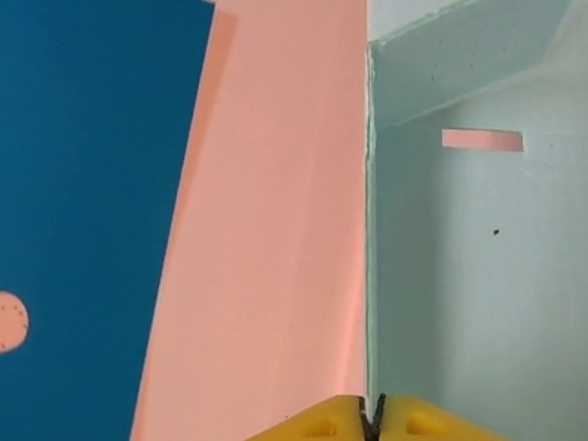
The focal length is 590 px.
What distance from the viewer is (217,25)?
1.331 ft

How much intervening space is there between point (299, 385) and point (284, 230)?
0.364 ft

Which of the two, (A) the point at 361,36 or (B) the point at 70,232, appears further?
(A) the point at 361,36

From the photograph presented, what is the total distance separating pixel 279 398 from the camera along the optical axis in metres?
0.418

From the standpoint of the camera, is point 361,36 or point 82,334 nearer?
point 82,334

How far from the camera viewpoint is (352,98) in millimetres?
428

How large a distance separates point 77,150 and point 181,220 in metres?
0.077

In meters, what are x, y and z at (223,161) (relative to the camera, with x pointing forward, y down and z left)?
(0.407, -0.041, 0.047)

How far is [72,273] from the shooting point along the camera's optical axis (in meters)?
0.386

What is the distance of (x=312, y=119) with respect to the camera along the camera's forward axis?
1.382 feet

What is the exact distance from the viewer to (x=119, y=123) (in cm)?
39.2

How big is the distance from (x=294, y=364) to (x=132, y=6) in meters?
0.265

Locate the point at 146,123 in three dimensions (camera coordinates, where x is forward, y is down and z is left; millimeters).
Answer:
(396, -63, 95)

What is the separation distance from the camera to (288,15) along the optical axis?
0.416 metres

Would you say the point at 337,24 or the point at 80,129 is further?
the point at 337,24

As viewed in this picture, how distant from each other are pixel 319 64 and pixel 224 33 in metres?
0.069

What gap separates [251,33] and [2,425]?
29.5cm

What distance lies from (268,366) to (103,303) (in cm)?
11.7

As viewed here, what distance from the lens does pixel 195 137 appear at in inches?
15.88

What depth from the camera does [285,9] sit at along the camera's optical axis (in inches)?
16.38

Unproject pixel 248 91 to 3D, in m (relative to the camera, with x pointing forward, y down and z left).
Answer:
(0.411, -0.090, 0.030)
